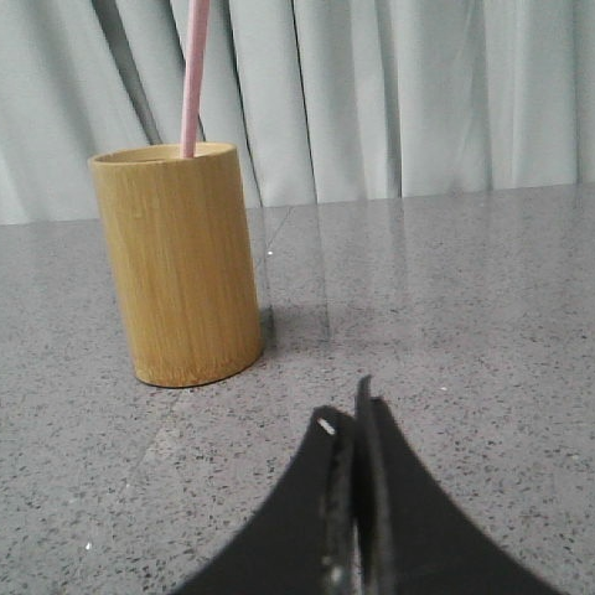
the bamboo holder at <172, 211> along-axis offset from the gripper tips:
21 cm
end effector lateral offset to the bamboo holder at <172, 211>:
Left by 9 cm
